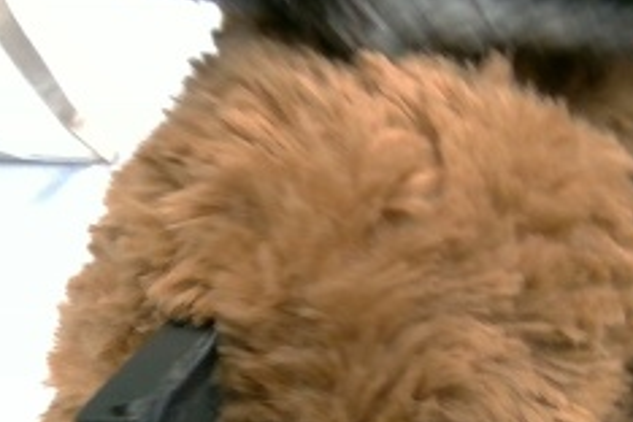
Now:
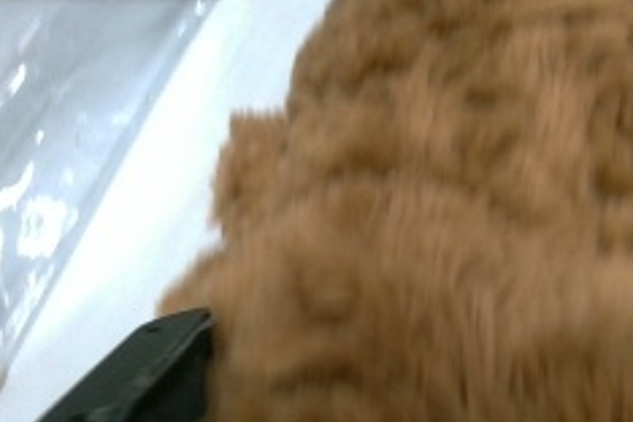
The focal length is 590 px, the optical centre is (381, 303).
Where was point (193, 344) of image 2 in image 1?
on the gripper
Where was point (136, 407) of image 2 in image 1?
on the gripper
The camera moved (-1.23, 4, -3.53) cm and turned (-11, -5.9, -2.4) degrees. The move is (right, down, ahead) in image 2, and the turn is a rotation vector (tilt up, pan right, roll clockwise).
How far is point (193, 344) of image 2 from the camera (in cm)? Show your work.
In image 1: it moves with the camera, so can't triangulate
Depth by eye ~ 8.6 cm
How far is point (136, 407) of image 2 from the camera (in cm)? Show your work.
In image 1: it moves with the camera, so can't triangulate
Depth by eye ~ 6.9 cm
